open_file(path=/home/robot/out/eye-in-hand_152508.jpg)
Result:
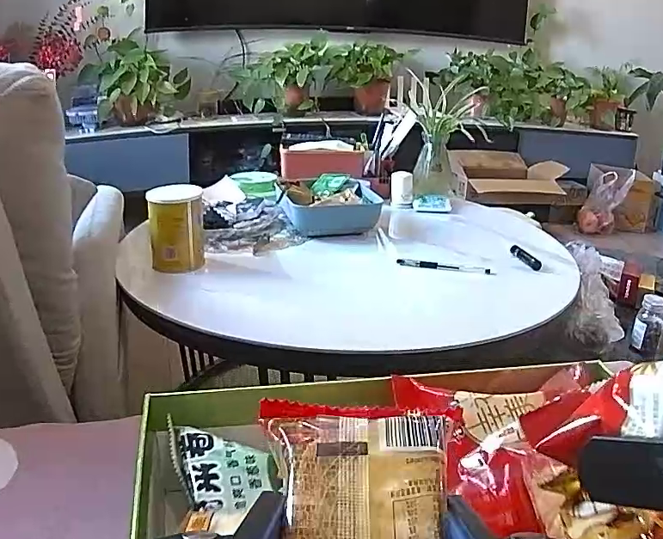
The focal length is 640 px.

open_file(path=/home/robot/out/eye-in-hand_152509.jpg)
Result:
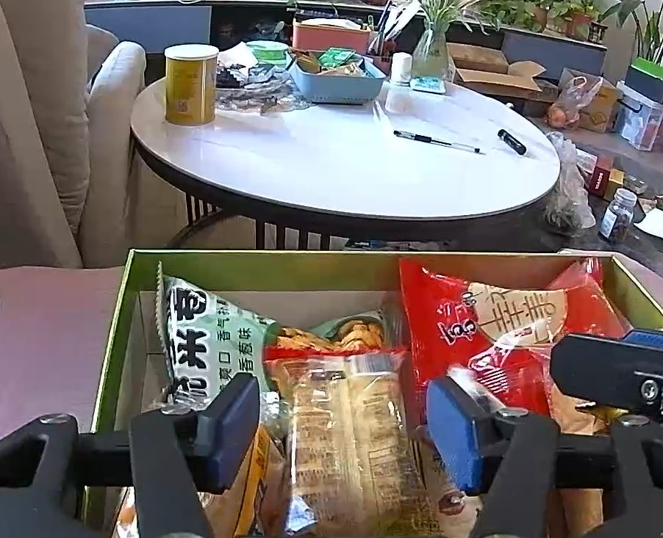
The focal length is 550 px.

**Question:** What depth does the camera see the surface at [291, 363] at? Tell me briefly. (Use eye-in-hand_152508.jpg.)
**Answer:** Seen from the camera, the surface at [291, 363] lies at a depth of 2.4 feet.

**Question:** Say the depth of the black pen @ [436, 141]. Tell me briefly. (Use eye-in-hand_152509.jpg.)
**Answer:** The camera is separated from the black pen @ [436, 141] by 2.8 feet.

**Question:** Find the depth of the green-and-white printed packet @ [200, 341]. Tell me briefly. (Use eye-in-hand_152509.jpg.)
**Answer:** The green-and-white printed packet @ [200, 341] sits 0.7 feet from the camera.

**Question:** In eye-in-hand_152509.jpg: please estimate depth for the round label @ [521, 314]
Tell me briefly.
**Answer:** The distance from the camera to the round label @ [521, 314] is 0.8 feet.

